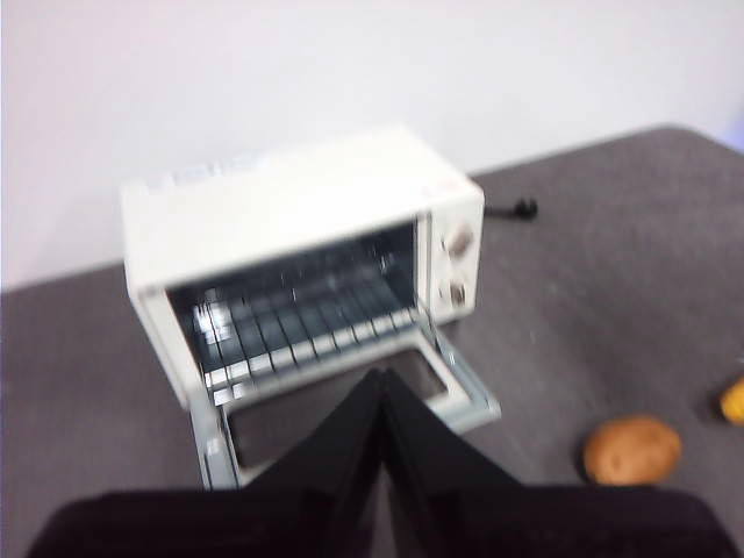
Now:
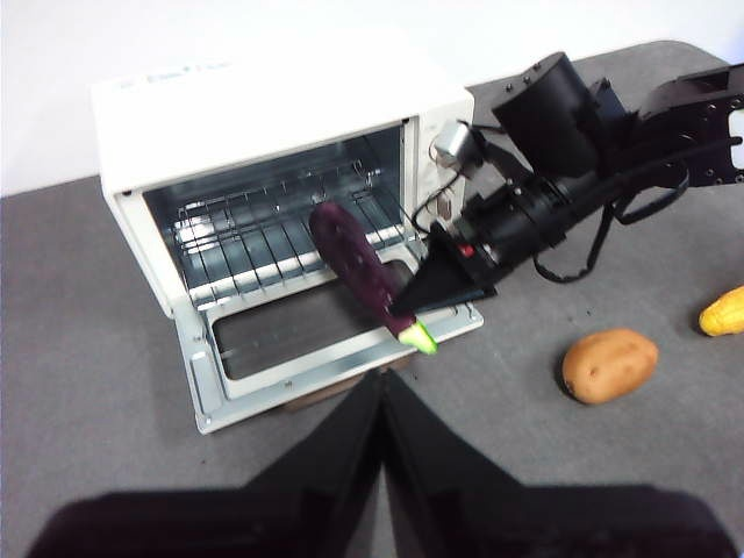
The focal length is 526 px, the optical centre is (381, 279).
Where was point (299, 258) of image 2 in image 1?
[314, 345]
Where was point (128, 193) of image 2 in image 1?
[152, 290]
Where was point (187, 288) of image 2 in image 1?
[204, 378]
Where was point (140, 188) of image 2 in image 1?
[163, 283]
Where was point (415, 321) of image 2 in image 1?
hidden
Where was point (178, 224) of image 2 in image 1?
[197, 315]
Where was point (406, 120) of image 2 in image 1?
[418, 214]
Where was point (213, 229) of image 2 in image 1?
[230, 318]
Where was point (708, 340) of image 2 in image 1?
[730, 427]
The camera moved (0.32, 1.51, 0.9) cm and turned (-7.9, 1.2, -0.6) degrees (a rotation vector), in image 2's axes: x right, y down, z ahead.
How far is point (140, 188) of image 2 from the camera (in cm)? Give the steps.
Same point in image 1: (163, 283)
Lens distortion: small
Corrected for the turn = (163, 283) rotated by (7.9, -1.2, 0.6) degrees = (148, 207)
Shift in y = 207 - 188 = 19 px
Pixels from centre = 207 - 279 = -72 px
Depth = (focal length · move down - pixels from centre · move ahead) / shift = (526 · 1.51 - (-72) · 0.9) / 19 = (794.26 - (-64.8)) / 19 = 859.06 / 19 = 45.2 cm
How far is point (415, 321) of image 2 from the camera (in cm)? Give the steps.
Same point in image 1: hidden, so can't triangulate
Depth ≈ 47.6 cm
